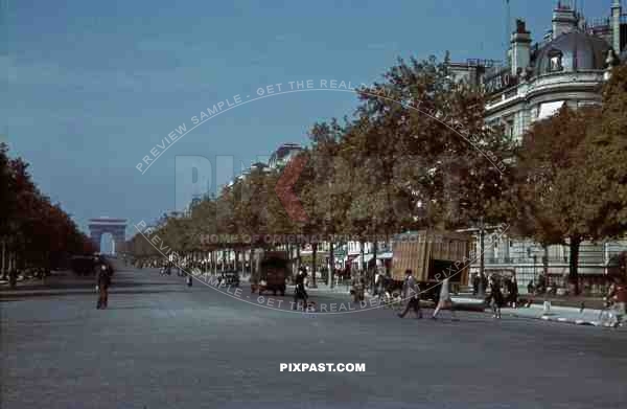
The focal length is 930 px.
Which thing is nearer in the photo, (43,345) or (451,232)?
(43,345)

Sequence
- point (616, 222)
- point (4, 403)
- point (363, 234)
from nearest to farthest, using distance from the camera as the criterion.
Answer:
point (4, 403), point (616, 222), point (363, 234)

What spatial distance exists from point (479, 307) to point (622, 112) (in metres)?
11.7

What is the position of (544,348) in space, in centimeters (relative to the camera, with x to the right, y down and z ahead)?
(533, 332, 2147)

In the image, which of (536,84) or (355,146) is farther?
(536,84)

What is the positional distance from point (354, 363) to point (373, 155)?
33.8m

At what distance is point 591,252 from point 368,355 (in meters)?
51.5

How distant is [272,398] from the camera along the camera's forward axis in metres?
12.8

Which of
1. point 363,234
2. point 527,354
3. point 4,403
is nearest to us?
point 4,403

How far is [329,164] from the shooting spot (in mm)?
65562

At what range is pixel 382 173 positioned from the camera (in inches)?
1980

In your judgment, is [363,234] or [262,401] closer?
[262,401]

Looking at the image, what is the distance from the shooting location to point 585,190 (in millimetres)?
46531

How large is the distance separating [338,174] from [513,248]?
19808 mm

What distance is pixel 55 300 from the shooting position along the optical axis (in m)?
47.4

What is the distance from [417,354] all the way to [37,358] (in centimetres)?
767

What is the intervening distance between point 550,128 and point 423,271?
18.2 meters

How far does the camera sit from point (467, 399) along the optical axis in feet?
41.9

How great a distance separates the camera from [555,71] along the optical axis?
70.3 m

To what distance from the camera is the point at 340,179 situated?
61219 mm

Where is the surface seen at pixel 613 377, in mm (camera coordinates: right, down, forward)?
(5023, 2883, 15594)

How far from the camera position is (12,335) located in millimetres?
24219

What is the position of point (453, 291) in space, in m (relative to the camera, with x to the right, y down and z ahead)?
(8.62, 5.36, 57.62)
